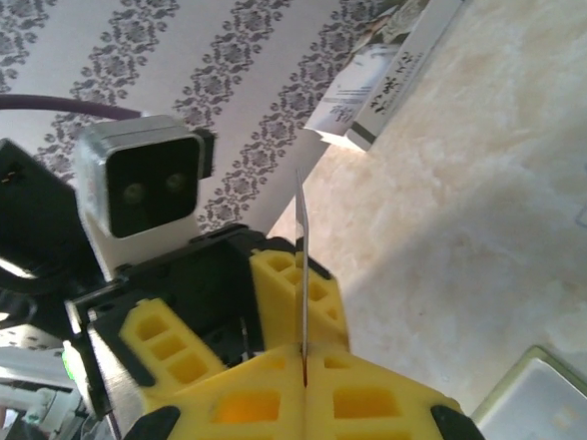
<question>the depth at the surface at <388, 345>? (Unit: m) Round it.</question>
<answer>0.33 m</answer>
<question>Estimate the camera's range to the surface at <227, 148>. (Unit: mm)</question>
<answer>674 mm</answer>
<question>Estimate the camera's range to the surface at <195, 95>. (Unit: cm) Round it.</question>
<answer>63 cm</answer>
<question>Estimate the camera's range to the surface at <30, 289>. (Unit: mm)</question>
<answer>226 mm</answer>
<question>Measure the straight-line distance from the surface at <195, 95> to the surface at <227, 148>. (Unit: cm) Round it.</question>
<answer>10 cm</answer>
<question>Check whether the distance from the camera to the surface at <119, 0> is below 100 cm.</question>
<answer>yes</answer>
